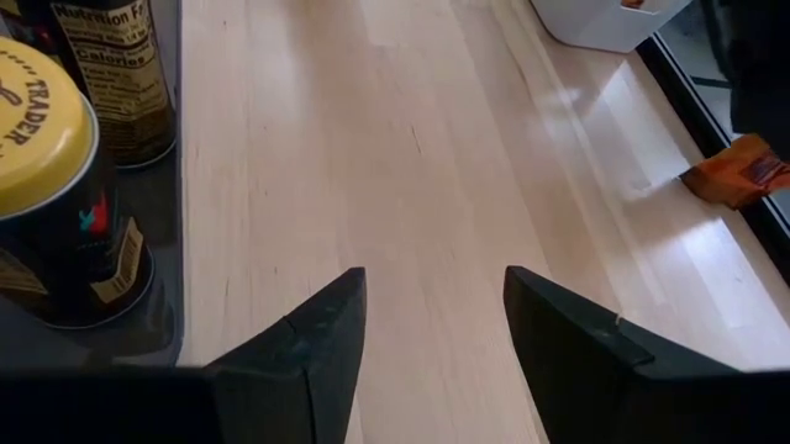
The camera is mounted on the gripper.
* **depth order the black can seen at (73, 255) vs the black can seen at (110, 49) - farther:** the black can seen at (110, 49)
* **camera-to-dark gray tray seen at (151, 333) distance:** 0.176 metres
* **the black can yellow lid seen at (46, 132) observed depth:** 0.092 metres
